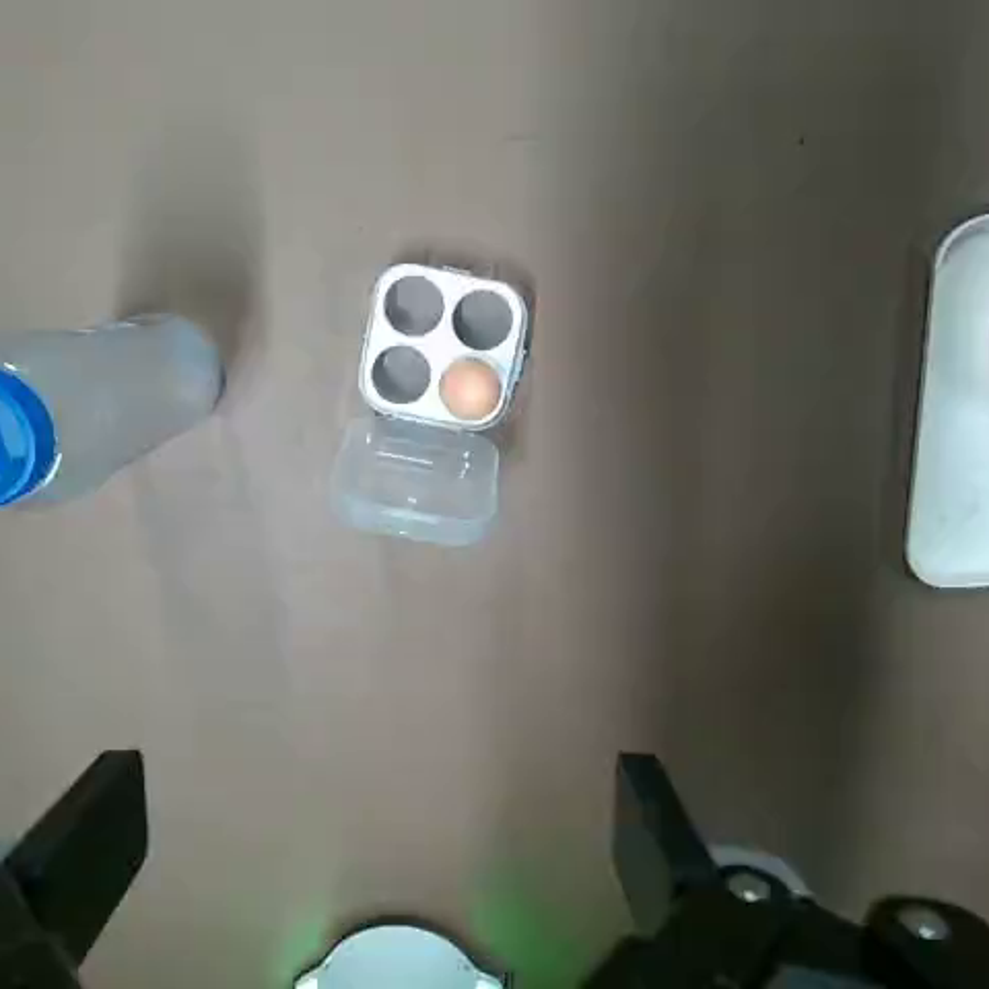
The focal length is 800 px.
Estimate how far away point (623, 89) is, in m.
0.524
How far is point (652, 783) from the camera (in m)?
0.125
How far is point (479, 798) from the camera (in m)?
0.676
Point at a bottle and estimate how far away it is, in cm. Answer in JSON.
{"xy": [33, 417], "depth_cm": 35.7}
